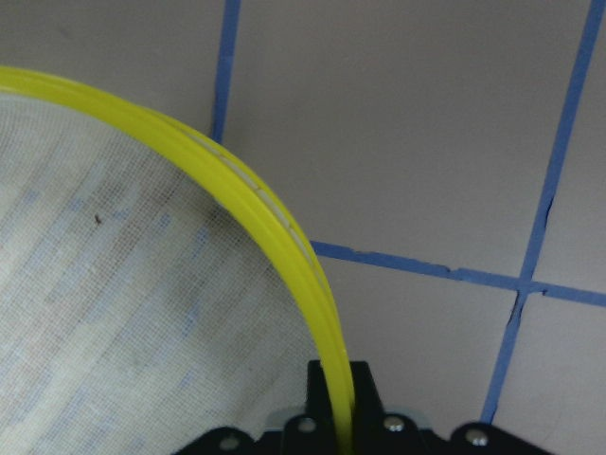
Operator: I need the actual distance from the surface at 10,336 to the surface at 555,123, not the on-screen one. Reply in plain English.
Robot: Approximately 13.6 inches.
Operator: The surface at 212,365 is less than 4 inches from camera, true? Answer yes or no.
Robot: no
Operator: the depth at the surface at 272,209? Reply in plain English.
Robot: 5.0 inches.
